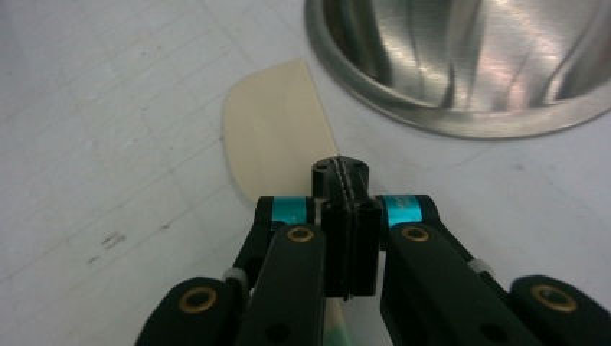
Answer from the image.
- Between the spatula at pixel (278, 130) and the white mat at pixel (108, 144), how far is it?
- around 0.075 metres
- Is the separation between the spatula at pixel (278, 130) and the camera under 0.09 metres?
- nope
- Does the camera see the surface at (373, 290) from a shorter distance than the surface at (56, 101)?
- yep
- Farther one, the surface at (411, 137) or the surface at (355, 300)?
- the surface at (411, 137)
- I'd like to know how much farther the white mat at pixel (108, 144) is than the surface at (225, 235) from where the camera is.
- around 0.024 metres
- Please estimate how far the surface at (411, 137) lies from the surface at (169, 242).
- around 0.097 metres
